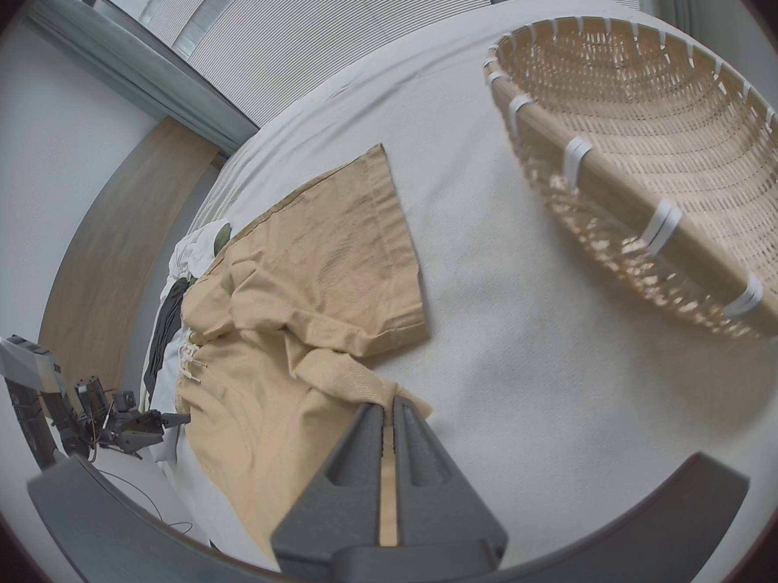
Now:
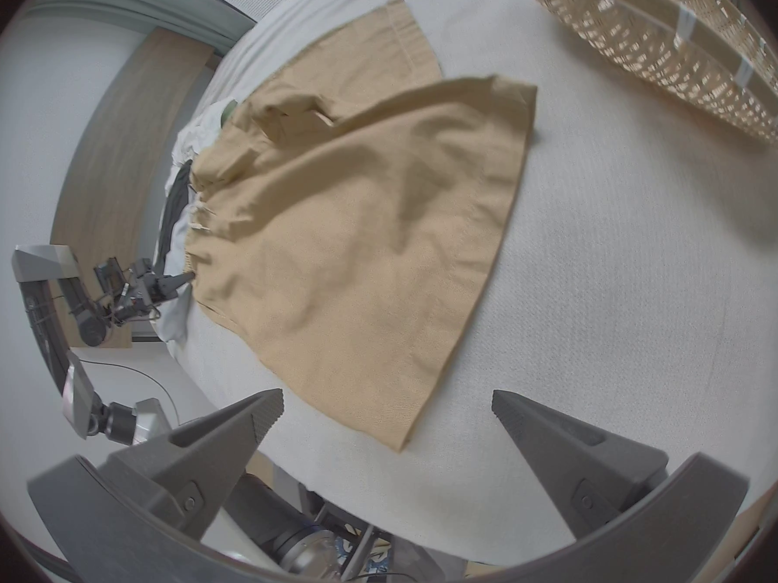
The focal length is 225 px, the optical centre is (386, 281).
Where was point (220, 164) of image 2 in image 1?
[207, 322]
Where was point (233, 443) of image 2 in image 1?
on the gripper
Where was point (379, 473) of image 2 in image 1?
out of view
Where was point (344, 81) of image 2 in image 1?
[325, 262]
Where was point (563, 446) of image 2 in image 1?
on the gripper
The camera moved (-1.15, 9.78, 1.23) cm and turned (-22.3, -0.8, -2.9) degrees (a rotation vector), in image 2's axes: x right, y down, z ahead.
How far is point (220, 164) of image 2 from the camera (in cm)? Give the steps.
Same point in image 1: (207, 322)
Lens distortion: too large to triangulate
Depth by eye ~ 22.5 cm
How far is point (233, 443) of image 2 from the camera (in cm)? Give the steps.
Same point in image 1: it moves with the camera, so can't triangulate
Depth by eye ~ 5.1 cm
